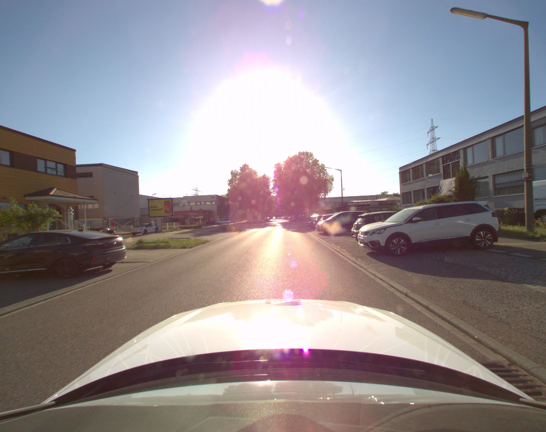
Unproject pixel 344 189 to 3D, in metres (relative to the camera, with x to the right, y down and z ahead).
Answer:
(11.38, -4.14, 34.23)

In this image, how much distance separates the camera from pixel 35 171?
61.3ft

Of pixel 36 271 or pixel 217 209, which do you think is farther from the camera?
pixel 217 209

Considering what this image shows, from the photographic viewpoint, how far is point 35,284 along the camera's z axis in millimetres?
6532

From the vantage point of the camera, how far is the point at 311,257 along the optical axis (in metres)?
8.43

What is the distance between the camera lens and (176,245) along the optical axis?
13.9 m

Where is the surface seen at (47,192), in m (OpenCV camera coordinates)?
(-19.12, -1.95, 19.20)

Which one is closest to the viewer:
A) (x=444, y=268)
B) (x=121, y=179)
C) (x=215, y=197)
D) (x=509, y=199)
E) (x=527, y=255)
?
(x=444, y=268)

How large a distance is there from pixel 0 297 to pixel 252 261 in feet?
20.4

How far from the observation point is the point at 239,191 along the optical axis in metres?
67.0

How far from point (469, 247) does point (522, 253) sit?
1495 millimetres

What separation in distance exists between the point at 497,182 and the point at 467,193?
429 cm

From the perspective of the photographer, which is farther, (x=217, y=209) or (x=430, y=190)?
(x=217, y=209)

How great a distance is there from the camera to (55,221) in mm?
14083

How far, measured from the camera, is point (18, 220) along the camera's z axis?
1351 centimetres

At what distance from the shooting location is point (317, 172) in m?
65.5

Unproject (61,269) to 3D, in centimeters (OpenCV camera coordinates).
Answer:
(-639, 158, 683)

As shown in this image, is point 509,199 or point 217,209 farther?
point 217,209

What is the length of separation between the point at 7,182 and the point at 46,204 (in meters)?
2.51

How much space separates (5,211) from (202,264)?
62.7ft

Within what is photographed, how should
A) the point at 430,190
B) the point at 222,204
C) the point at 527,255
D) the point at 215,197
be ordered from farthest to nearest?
1. the point at 222,204
2. the point at 215,197
3. the point at 430,190
4. the point at 527,255

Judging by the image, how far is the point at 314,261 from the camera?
756 cm

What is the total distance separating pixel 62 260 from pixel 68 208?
1924 cm
